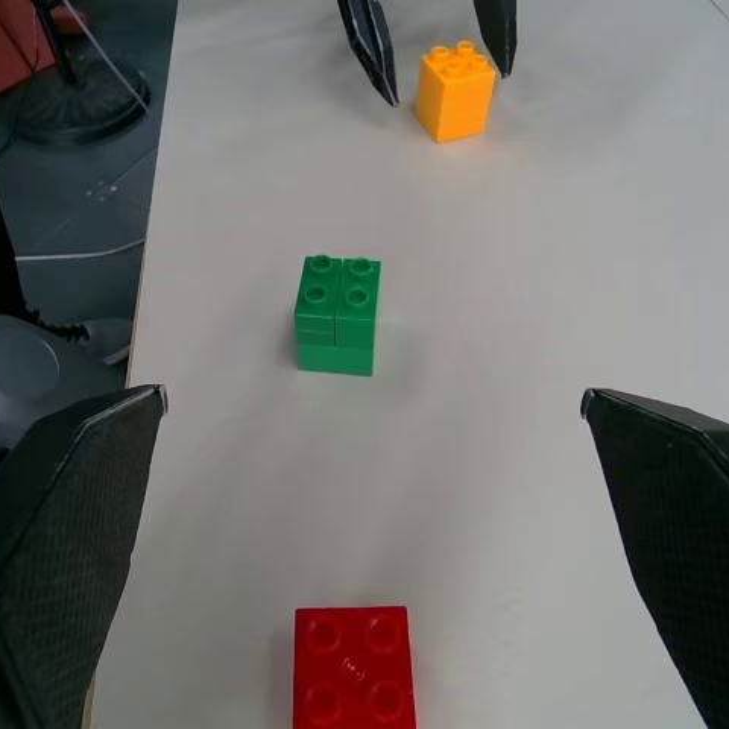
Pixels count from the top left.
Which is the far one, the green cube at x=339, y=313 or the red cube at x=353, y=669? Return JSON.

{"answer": "green cube"}

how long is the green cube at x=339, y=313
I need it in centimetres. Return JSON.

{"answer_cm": 4.6}

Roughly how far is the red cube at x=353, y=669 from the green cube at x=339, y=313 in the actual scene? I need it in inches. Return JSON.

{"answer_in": 4.7}

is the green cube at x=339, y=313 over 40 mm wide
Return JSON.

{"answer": false}

